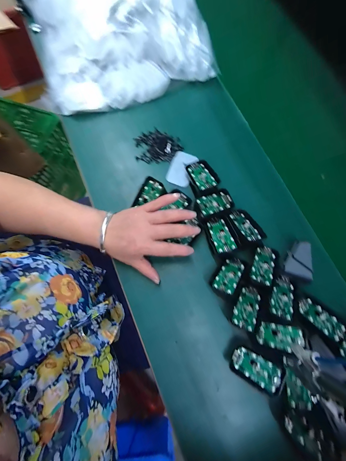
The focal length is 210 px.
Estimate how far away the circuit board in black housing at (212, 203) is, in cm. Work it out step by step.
Opposite edges: (196, 209), (231, 196)
True span ≈ 6.3 cm
Apparent span = √((231 - 196)² + (209 - 196)²) = 37 px
Depth = focal length × true span / apparent span = 210 × 6.3 / 37 = 35.8 cm
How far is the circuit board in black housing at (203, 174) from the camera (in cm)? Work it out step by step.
Opposite edges: (198, 160), (208, 189)
True span ≈ 5.5 cm
Apparent span = √((208 - 198)² + (189 - 160)²) = 31 px
Depth = focal length × true span / apparent span = 210 × 5.5 / 31 = 37.3 cm
